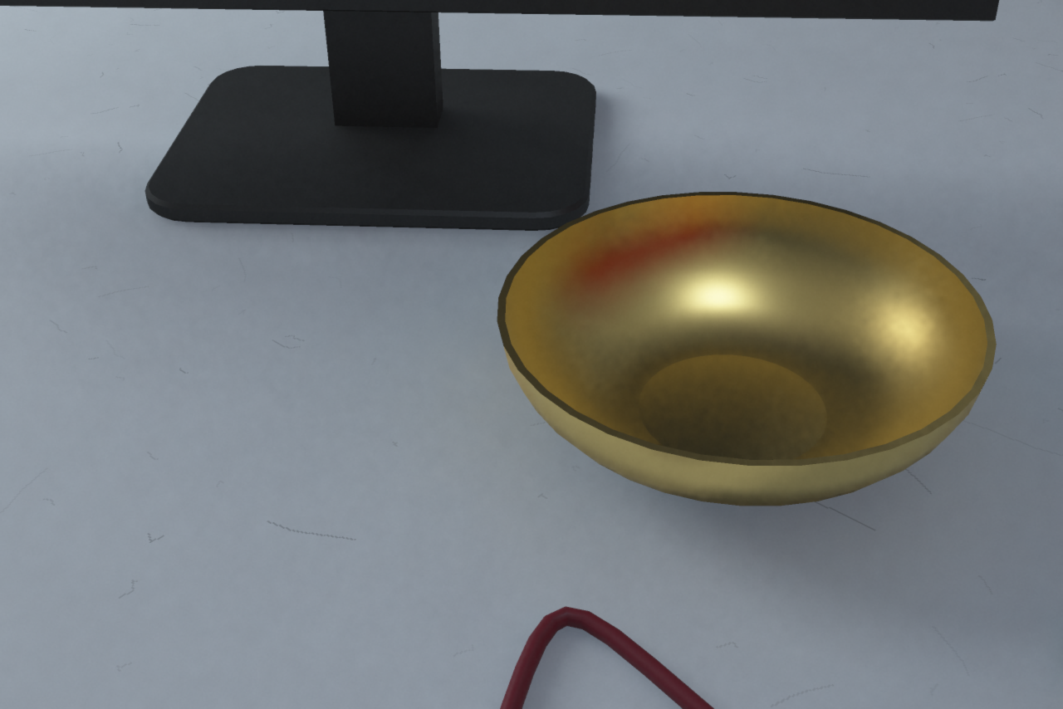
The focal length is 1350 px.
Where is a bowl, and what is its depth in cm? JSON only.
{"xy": [744, 344], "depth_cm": 56.0}
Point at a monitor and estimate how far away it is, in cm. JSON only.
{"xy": [413, 123], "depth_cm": 71.7}
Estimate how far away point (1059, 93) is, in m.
0.769
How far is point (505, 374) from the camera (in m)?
0.552
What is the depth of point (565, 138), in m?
0.706
